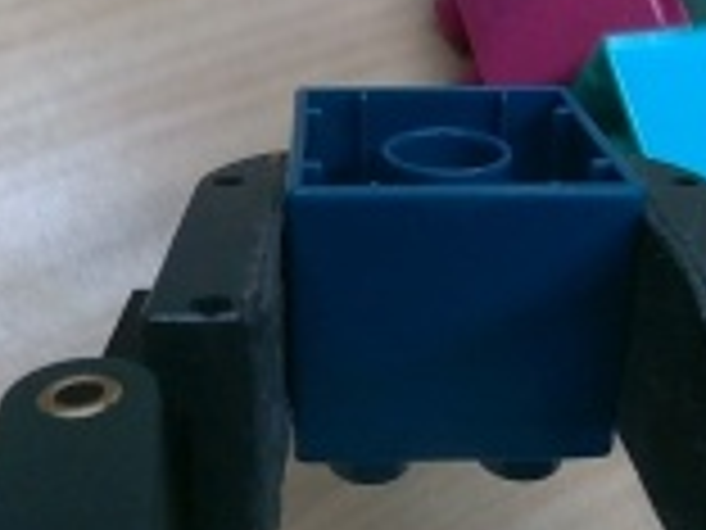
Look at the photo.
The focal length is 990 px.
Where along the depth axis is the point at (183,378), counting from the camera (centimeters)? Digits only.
7.6
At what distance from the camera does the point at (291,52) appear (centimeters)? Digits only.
16.5
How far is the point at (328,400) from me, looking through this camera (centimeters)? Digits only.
9.4
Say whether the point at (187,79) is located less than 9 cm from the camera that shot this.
No.
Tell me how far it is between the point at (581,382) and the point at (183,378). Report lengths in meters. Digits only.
0.040
